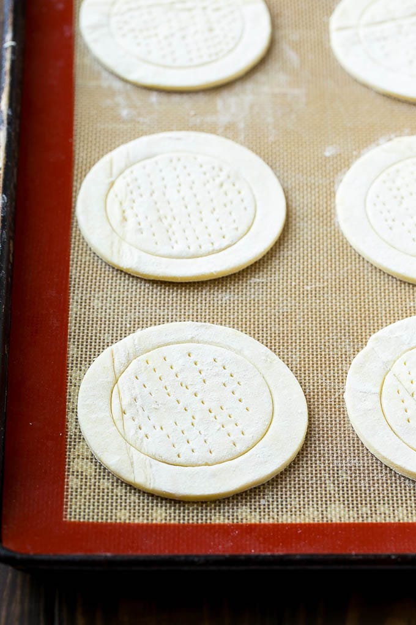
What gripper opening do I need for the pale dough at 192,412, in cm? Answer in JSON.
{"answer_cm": 9.5}
